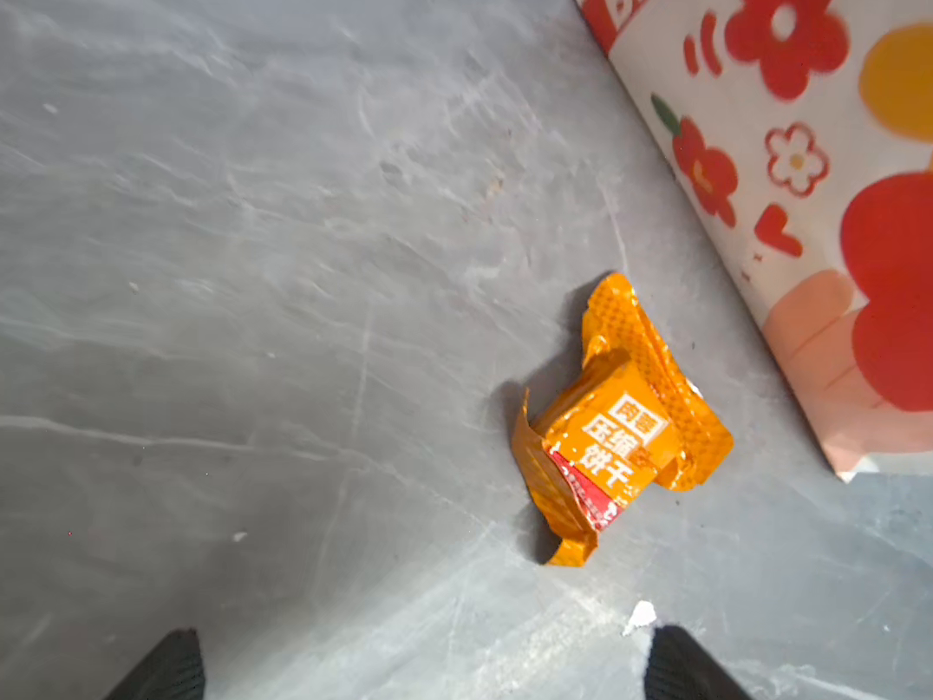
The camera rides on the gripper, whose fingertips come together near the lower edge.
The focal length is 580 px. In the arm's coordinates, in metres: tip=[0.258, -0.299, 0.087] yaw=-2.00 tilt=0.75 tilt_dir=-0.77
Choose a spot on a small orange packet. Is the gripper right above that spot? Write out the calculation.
Small orange packet: pixel (630, 428)
Going straight down, the gripper lands at: (343, 587)
Offset right in the image ≈ 0.081 m
Offset up in the image ≈ 0.040 m
Image right, in the arm's axes = (cos(yaw), sin(yaw)) = (cos(-2.00), sin(-2.00)) = (-0.416, -0.909)
Image up, in the arm's axes = (-sin(yaw), cos(yaw)) = (0.909, -0.416)
Move = offset right · image right + offset up · image up = 0.081 · (-0.416, -0.909) + 0.040 · (0.909, -0.416) = (0.003, -0.090) m
New position = tip + move = (0.258, -0.299) + (0.003, -0.090) = (0.261, -0.389) m
Distance to move = √(0.003² + (-0.090)²) = 0.090 m
Lined up (within 0.02 m)? 0.090 ≥ 0.02, so no
